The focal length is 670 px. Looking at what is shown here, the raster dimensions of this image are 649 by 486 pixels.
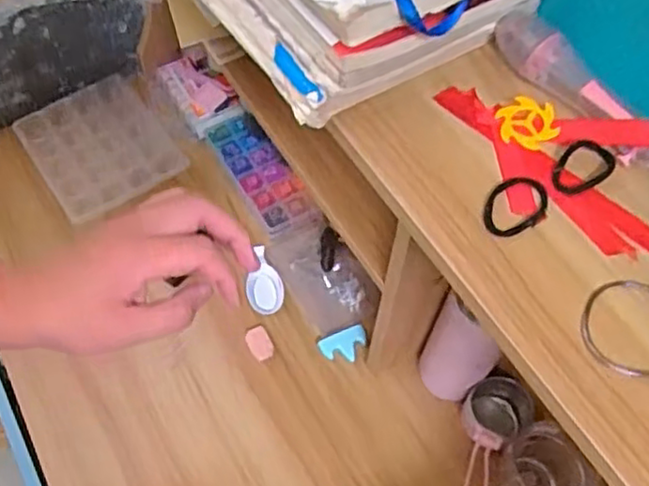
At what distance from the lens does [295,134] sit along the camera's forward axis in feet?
2.54

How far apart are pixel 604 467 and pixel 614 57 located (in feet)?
0.99

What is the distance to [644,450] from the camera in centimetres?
35.0

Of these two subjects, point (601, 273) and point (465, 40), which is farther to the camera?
point (465, 40)

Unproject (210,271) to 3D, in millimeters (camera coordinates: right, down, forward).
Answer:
(-73, 18, 420)

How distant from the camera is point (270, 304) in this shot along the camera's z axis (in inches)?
30.82

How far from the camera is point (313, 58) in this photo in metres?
0.46

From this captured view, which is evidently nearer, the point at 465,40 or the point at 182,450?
the point at 465,40

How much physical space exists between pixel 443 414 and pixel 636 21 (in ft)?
1.39

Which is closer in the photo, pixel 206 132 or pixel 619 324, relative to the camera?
pixel 619 324

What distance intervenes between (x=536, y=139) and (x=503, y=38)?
8.0cm

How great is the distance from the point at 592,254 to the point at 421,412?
0.38m

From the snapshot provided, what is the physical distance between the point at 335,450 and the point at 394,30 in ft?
1.55

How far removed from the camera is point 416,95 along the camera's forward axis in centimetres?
46.8

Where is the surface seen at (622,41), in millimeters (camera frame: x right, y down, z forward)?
(208, -141, 504)

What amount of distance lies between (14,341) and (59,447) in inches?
15.50

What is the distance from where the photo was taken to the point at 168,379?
762 mm

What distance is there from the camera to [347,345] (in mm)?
761

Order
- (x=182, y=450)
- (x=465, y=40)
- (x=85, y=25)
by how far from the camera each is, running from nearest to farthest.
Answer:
(x=465, y=40) → (x=182, y=450) → (x=85, y=25)

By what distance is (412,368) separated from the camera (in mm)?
745

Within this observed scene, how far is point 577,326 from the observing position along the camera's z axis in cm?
38.0

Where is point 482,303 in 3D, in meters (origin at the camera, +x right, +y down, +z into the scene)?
(0.091, 0.036, 0.399)

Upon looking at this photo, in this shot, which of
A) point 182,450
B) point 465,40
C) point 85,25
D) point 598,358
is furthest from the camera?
point 85,25
